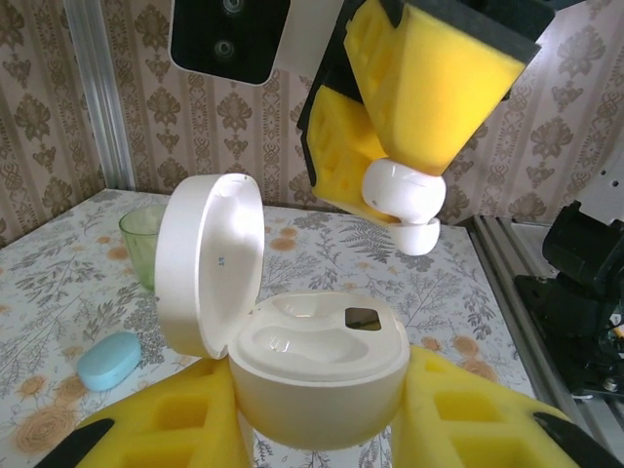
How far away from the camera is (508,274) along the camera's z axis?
553 millimetres

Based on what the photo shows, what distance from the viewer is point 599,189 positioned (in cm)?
37.0

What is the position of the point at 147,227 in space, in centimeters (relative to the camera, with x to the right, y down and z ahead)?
(-21.4, -0.9, 48.3)

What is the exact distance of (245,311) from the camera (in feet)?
0.31

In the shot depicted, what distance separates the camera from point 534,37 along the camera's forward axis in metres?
0.13

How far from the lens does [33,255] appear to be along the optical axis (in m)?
0.54

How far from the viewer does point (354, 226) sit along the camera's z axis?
66.5 cm

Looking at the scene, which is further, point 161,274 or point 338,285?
point 338,285

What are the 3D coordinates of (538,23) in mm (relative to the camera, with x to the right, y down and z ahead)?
(76, -72, 129)

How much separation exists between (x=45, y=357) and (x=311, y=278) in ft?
1.02

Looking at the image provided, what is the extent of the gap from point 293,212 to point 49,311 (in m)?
0.40

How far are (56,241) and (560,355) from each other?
698 millimetres

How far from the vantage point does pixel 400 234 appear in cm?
9.9

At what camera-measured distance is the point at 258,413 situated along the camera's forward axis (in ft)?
0.23

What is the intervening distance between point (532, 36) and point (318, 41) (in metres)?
0.08

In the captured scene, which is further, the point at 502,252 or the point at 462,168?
the point at 462,168

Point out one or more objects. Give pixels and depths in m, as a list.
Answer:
- table [58,263]: 0.527 m
- charging case [322,361]: 0.073 m
- light blue pebble [109,360]: 0.352 m
- green cup [146,244]: 0.432 m

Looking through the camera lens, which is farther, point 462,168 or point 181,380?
point 462,168
